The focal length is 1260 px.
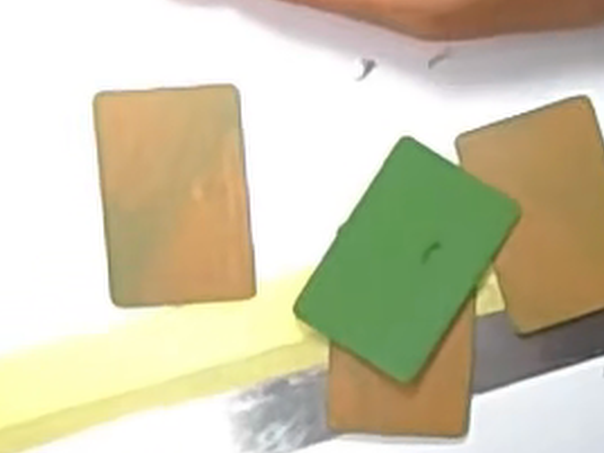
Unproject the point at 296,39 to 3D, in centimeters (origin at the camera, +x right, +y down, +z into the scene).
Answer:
(-0.1, -4.5, 30.7)

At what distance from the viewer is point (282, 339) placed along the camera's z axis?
1.014 feet

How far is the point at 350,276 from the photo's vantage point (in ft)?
1.00

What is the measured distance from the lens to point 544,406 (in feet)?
1.01

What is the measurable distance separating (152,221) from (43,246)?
2.7 cm

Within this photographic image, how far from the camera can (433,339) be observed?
0.31m

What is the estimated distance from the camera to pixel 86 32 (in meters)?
0.31

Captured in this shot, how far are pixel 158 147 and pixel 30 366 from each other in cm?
6.2

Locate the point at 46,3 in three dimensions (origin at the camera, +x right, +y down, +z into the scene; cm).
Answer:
(-6.0, -5.2, 30.7)

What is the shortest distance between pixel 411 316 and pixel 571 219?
0.05m

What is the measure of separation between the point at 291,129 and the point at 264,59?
0.02 metres

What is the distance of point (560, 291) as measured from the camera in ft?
1.00

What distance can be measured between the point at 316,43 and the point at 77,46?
0.185ft

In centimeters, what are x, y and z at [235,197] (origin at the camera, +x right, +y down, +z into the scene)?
(-1.6, -0.7, 30.7)

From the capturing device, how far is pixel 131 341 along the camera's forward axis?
310 millimetres

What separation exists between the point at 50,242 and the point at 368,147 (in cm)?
8.0

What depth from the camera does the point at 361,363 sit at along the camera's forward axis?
0.31 meters

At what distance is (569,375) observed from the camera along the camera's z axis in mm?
310
